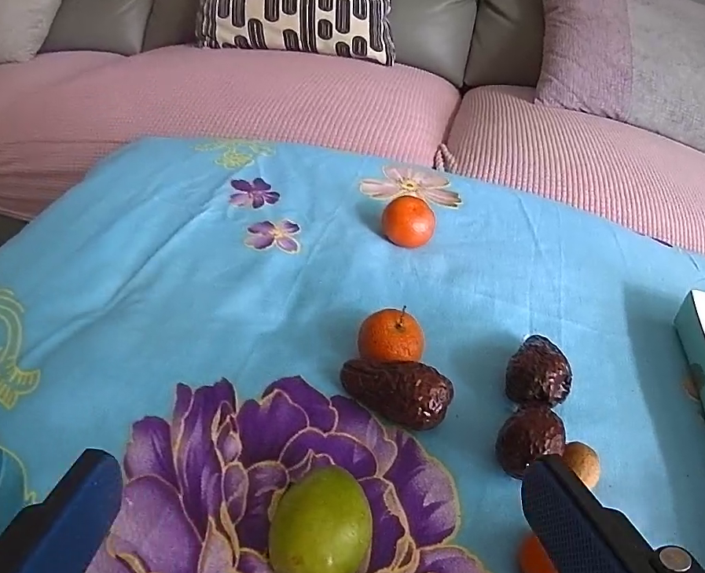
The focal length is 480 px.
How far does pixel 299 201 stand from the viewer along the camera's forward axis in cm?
36.8

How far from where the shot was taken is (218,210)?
34.9 centimetres

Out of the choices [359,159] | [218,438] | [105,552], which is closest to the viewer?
[105,552]

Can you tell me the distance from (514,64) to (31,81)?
948 mm

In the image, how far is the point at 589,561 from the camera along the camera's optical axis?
7.4 cm

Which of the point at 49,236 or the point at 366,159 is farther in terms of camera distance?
the point at 366,159

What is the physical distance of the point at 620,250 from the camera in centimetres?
36.8

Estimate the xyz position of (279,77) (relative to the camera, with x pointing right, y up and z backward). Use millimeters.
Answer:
(-101, 304, -647)

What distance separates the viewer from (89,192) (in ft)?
1.15

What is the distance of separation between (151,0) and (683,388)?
127.6 centimetres

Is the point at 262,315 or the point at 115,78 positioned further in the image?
the point at 115,78

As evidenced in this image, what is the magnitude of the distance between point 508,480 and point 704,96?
2.684 ft

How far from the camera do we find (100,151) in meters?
0.55

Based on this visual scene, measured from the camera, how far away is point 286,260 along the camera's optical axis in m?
0.31

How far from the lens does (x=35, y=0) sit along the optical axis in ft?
2.92

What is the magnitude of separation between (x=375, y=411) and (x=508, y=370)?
0.07m

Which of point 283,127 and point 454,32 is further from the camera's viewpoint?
point 454,32

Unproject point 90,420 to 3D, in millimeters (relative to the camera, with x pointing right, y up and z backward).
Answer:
(-121, -61, -194)

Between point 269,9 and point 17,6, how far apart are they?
76.6 centimetres

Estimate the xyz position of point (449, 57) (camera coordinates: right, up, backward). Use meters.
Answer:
(0.201, 0.465, -0.891)

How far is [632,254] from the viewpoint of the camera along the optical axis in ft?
1.20

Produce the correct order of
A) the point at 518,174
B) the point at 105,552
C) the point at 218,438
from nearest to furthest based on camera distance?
the point at 105,552 < the point at 218,438 < the point at 518,174

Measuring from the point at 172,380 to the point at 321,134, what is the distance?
0.38 metres
